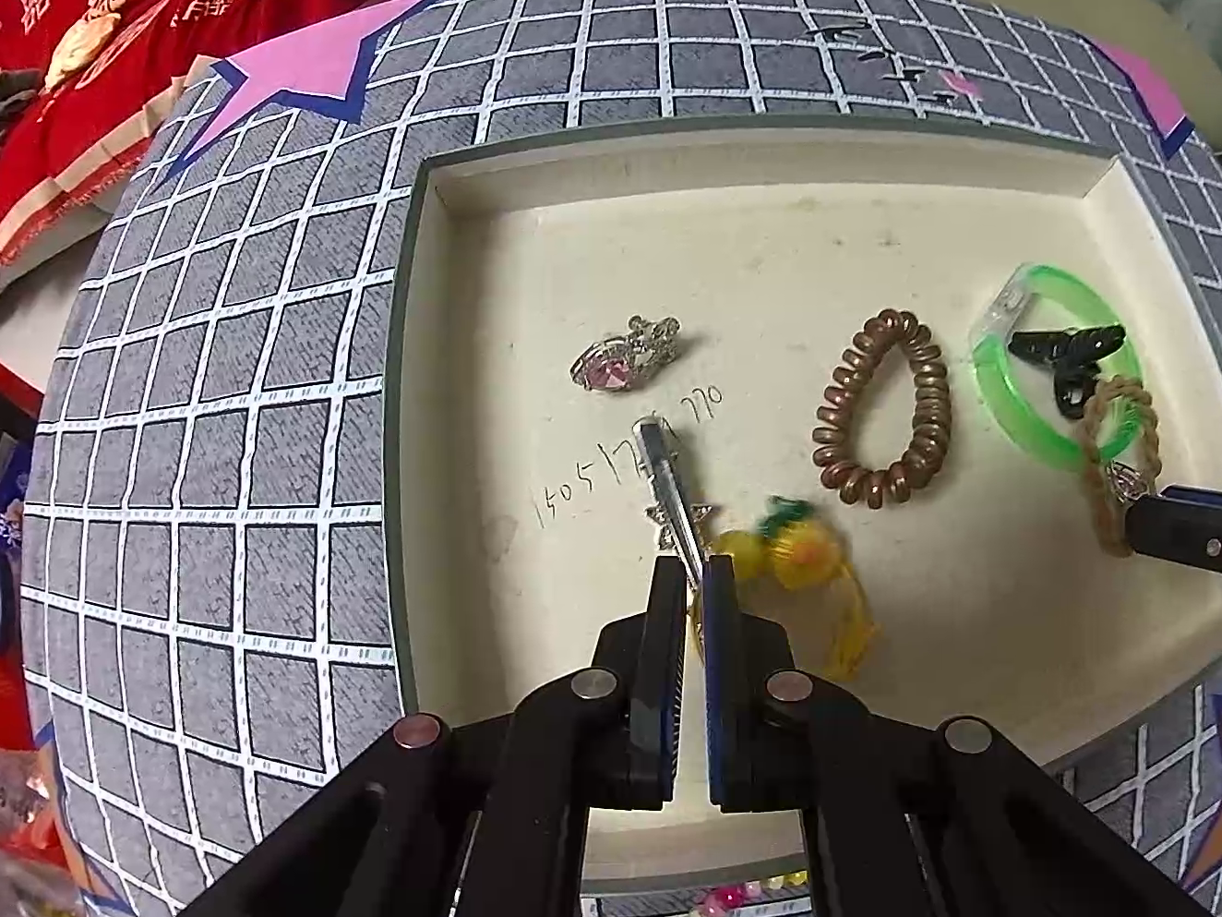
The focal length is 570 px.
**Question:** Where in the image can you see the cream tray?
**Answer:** (x=783, y=211)

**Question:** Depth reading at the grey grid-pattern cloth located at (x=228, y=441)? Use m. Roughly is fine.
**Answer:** About 0.16 m

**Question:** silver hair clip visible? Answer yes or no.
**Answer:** Yes

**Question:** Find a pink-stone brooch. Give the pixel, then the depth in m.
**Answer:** (x=620, y=354), 0.16 m

